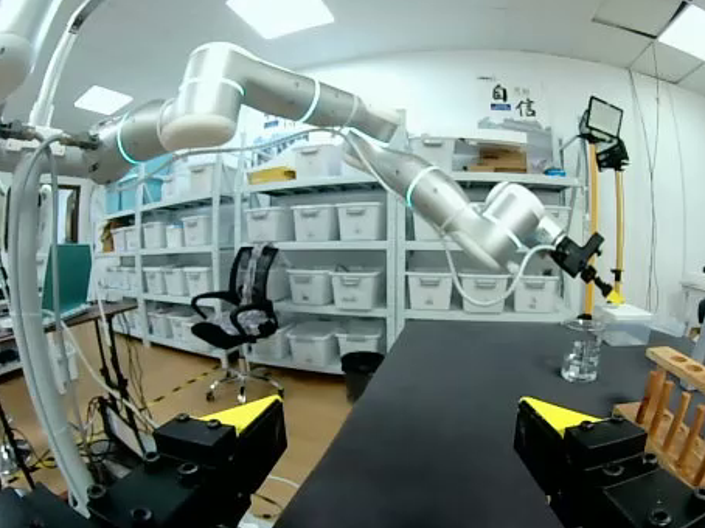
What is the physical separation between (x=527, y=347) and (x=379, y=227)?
1.527m

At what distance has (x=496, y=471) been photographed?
0.220 m

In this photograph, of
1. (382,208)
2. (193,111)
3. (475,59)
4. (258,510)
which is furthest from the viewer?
(475,59)

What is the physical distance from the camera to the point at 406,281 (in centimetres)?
201.2

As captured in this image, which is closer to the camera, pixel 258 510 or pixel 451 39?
pixel 258 510

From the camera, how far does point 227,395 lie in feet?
6.321

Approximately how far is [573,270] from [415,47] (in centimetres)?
253.1

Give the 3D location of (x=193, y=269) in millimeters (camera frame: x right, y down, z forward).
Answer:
(-1327, 25, 2496)

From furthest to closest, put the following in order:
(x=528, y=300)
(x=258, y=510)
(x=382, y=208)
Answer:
(x=382, y=208) → (x=528, y=300) → (x=258, y=510)

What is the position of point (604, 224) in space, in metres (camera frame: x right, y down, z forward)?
(1.854, -0.337, 1.903)

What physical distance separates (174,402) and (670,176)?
4122 millimetres

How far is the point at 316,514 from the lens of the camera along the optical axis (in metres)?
0.189

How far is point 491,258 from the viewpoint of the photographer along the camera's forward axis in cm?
54.7

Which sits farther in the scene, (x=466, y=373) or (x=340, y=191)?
(x=340, y=191)

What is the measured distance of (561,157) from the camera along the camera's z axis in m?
1.996

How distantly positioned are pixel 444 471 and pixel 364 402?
157 mm

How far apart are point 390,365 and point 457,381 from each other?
11.7 cm

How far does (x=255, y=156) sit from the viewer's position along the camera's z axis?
110.68 inches

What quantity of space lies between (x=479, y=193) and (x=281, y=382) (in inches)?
75.96

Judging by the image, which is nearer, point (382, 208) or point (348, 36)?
point (382, 208)

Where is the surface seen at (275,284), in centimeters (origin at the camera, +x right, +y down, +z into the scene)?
(-54.0, 13.9, 225.0)

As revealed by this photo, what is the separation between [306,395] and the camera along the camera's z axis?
1.964 m

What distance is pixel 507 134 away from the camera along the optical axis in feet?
5.829
